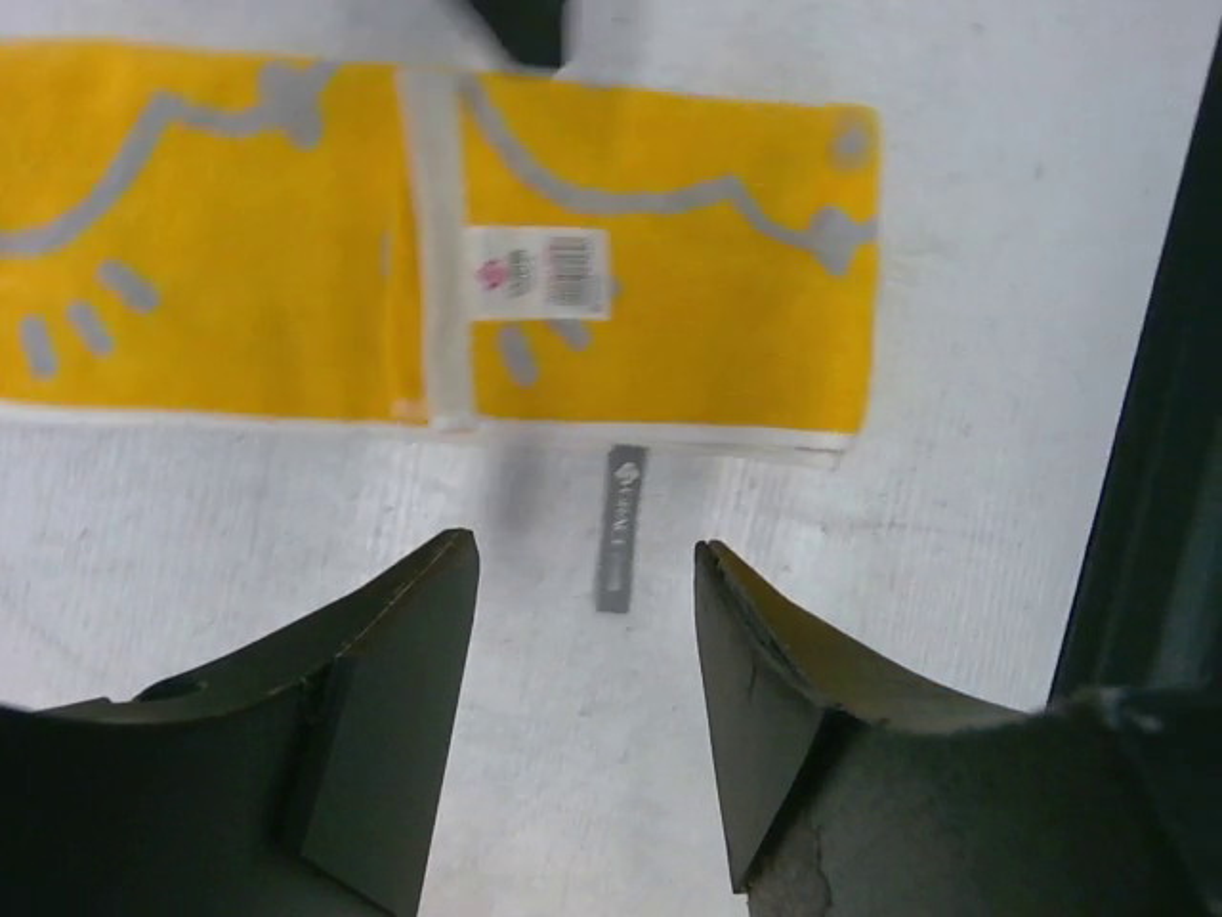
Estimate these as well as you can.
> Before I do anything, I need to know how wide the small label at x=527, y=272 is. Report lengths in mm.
32 mm
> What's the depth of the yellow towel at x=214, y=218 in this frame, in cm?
25.5 cm
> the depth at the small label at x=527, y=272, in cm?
26.7 cm
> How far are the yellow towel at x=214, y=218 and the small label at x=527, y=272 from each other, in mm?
108 mm
